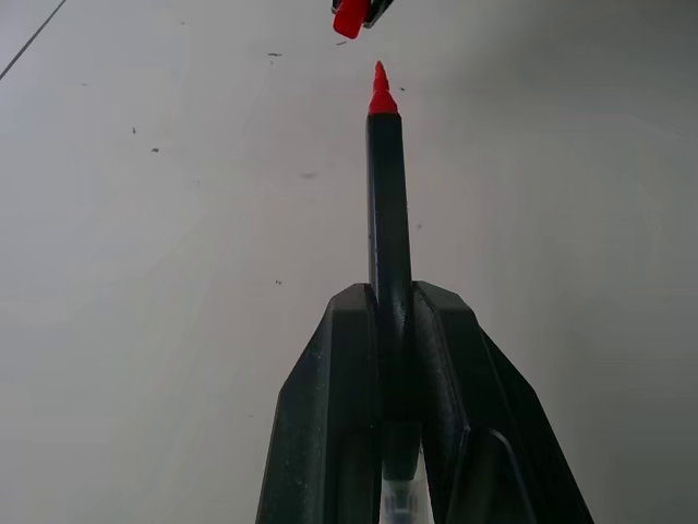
closer one? the point at column 36, row 49 / the point at column 402, row 268 -> The point at column 402, row 268 is closest.
Which object has the greater depth, the point at column 296, row 412 or the marker at column 389, row 218? -> The marker at column 389, row 218, I'd say.
Depth check: is the point at column 376, row 271 in front of the point at column 281, row 438 from the camera's point of view? (yes/no) -> no
What is the depth value of the point at column 335, row 358? In cm, please. -> Looks like 6.6 centimetres.
How far off is the point at column 394, row 328 from whoever took this picture? In cm, please. -> Maybe 8.6 centimetres.
